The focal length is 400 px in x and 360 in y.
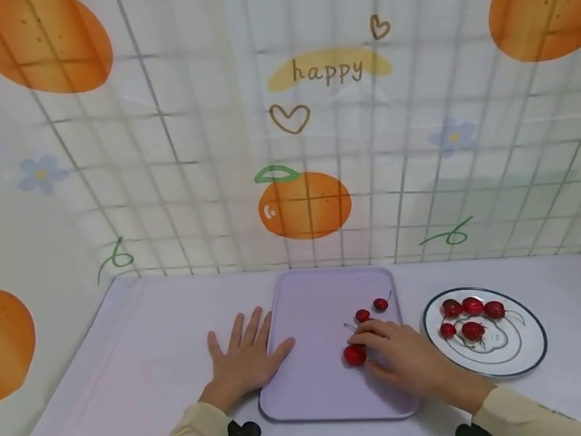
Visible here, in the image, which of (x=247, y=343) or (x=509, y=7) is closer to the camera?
(x=509, y=7)

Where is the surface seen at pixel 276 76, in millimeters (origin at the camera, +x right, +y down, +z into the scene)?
(-17, -202, 510)

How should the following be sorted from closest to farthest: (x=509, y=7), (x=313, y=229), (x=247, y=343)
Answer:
1. (x=509, y=7)
2. (x=247, y=343)
3. (x=313, y=229)

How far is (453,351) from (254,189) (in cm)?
41.1

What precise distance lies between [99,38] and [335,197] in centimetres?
39.6

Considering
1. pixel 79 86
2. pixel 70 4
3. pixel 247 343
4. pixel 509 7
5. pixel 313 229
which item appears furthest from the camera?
pixel 313 229

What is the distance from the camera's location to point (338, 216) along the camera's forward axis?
678mm

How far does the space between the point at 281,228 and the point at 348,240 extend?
125 mm

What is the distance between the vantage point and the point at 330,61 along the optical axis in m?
0.499

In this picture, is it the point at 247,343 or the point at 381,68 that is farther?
the point at 247,343

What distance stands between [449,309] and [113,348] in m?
0.554

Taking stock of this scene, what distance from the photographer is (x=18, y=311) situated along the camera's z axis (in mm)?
583

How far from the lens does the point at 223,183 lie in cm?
65.6

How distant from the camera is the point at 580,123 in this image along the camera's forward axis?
528 millimetres

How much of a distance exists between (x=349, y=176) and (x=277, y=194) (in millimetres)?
121

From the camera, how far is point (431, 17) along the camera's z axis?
457mm

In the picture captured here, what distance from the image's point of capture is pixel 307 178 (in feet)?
2.041

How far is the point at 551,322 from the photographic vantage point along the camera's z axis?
58.2 centimetres

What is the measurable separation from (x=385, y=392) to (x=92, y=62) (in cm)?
60.9

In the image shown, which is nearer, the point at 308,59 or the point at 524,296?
the point at 308,59

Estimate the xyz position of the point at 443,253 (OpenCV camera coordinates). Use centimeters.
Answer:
(29.3, 7.6, 73.4)

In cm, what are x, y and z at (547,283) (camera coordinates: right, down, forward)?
(45.5, 12.8, 66.5)

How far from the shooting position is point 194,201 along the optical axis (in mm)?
693
